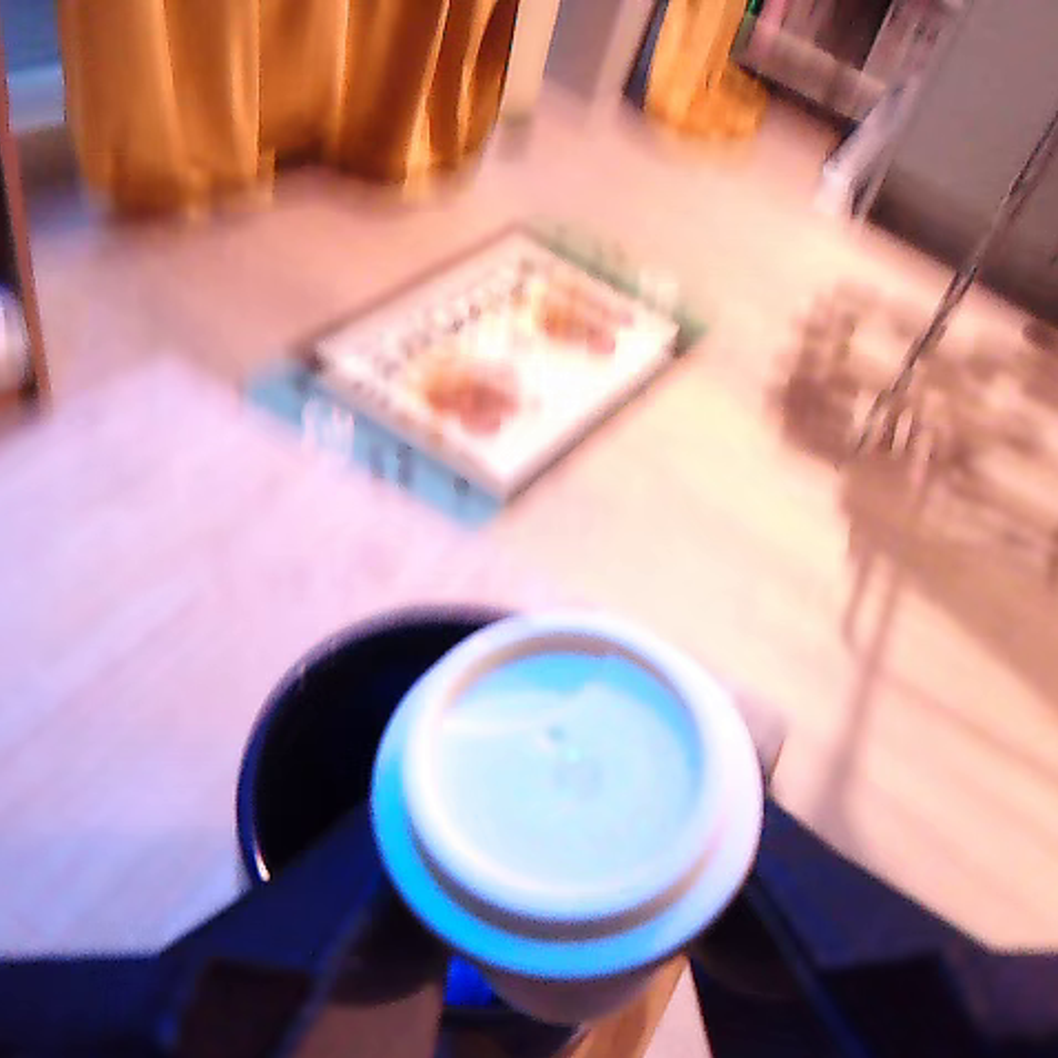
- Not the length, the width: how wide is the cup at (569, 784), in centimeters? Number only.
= 3.4
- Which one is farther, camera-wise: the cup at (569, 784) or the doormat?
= doormat
